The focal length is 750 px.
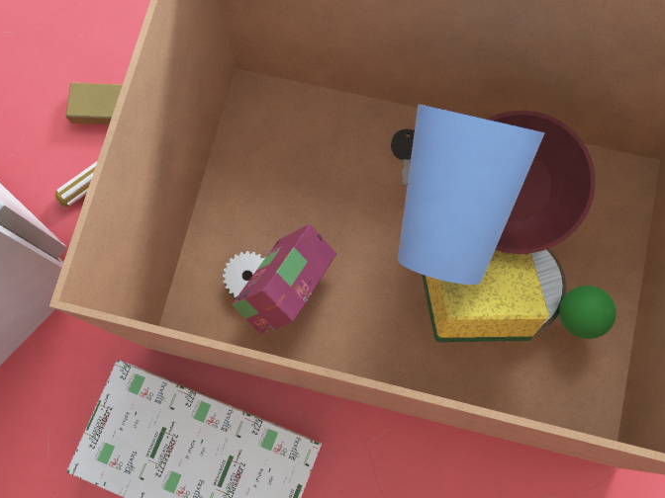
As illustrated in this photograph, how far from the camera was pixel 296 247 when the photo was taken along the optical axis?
22.05 inches

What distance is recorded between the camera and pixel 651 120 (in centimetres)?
57.6

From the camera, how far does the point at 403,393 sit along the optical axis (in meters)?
0.38

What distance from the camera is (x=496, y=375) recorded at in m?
0.60

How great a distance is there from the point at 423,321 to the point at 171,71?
278mm

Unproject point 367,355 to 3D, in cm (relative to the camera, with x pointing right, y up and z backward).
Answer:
(2.8, -8.5, -60.0)

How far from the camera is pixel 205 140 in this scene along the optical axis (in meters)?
0.61

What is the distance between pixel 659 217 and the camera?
2.000ft

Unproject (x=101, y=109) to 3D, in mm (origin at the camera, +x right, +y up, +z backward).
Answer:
(-198, 120, -634)

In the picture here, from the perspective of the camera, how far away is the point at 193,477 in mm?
543

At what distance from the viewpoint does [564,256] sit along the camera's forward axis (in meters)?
0.62

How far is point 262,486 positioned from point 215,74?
12.63 inches

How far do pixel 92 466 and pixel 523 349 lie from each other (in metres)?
0.34

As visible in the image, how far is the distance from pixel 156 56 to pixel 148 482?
30.4 cm

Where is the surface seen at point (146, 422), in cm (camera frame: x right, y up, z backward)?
(-13.9, -13.0, -55.2)

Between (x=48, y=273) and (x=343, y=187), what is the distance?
0.809ft

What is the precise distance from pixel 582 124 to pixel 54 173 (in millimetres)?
444

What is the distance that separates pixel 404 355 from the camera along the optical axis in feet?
1.97
